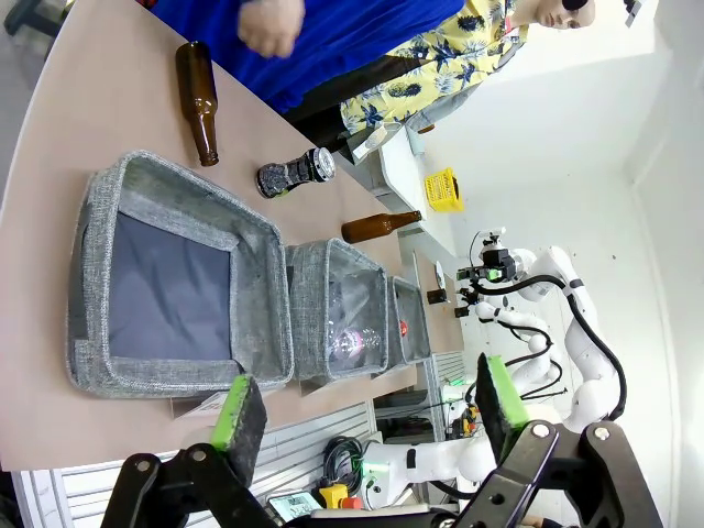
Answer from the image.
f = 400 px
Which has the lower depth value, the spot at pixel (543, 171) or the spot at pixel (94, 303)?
The spot at pixel (94, 303).
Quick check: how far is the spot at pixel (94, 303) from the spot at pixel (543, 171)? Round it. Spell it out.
Three hundred thirty-three centimetres.
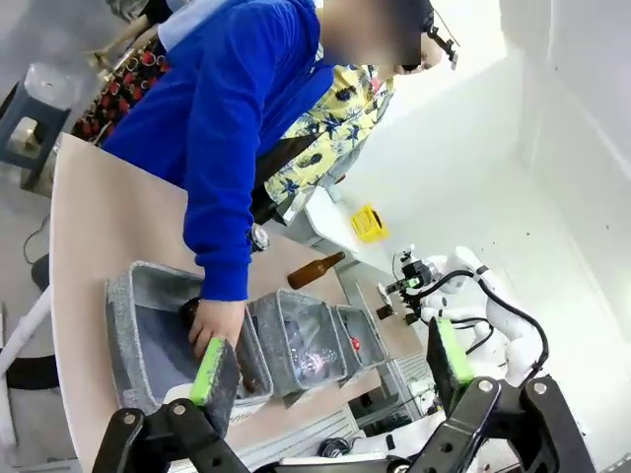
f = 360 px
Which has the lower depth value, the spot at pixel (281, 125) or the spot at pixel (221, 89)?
The spot at pixel (221, 89).
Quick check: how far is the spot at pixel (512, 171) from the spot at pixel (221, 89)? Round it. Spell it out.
Three hundred fifty centimetres.
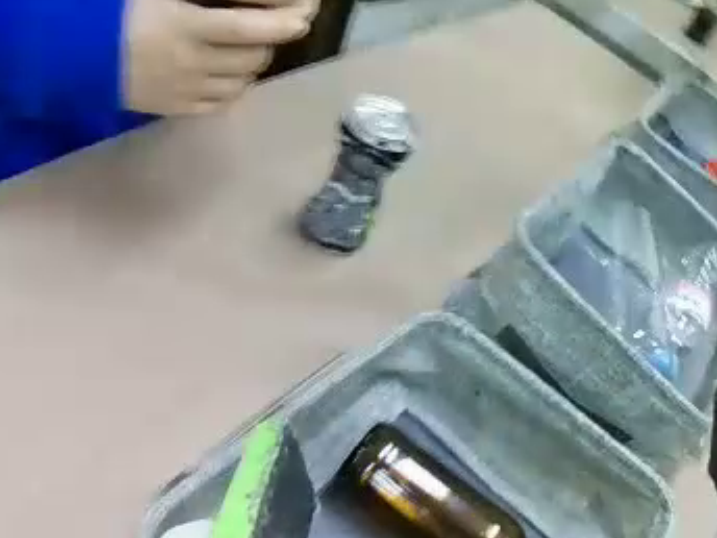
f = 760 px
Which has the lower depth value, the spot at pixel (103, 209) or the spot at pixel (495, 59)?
The spot at pixel (103, 209).
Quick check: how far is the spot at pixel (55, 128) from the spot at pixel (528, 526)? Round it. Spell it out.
Forty-seven centimetres.
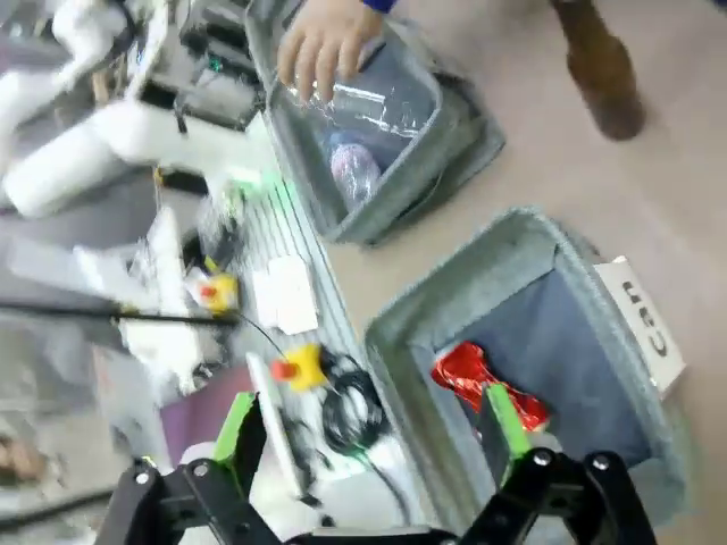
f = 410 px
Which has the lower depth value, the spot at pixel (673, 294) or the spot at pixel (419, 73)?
The spot at pixel (673, 294).
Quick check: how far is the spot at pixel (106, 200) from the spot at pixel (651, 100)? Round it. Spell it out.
Three hundred ninety-three centimetres.
